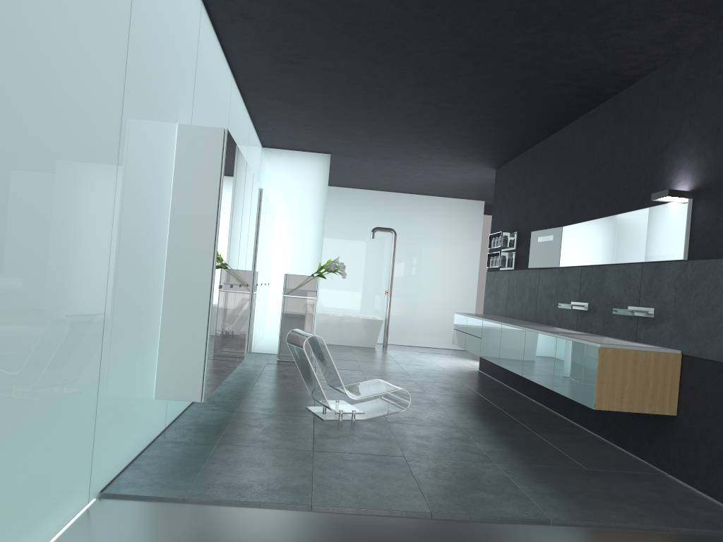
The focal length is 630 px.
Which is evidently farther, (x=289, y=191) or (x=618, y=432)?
(x=289, y=191)

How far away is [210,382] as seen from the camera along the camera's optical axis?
5.25m

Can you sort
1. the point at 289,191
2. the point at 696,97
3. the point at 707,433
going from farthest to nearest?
the point at 289,191, the point at 696,97, the point at 707,433

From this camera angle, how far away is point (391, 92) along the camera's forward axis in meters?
7.63

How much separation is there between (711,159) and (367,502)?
3.94 meters

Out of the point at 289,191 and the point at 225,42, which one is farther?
the point at 289,191

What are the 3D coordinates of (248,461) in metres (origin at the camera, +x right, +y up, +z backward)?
(-0.86, -1.34, -4.74)

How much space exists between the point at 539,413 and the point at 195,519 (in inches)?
207

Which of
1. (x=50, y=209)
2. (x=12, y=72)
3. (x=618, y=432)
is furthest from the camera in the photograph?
(x=618, y=432)

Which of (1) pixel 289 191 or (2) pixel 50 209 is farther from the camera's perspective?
(1) pixel 289 191

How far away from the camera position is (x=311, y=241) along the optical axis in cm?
1154

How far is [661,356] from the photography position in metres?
5.34

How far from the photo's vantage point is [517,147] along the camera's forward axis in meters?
9.86

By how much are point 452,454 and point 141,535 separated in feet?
9.52

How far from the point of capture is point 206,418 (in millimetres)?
6017

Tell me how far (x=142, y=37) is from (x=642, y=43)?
4285 mm

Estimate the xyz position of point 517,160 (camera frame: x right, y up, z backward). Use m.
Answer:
(2.62, 2.08, -10.47)

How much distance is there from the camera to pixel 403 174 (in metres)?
13.1

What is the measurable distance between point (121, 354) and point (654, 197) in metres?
4.67

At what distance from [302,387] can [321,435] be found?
8.28 ft

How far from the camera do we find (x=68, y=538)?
3215 mm

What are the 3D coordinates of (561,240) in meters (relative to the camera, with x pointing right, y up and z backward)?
(2.62, 0.58, -8.19)

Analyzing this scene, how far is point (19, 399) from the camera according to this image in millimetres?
2672
